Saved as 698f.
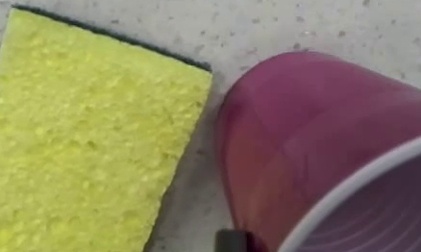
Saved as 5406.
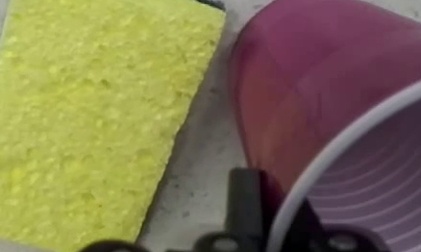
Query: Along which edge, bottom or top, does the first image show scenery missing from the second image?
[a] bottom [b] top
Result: [b] top
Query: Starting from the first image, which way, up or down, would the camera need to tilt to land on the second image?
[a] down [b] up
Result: [a] down
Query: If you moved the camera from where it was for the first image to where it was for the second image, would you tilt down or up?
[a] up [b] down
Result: [b] down
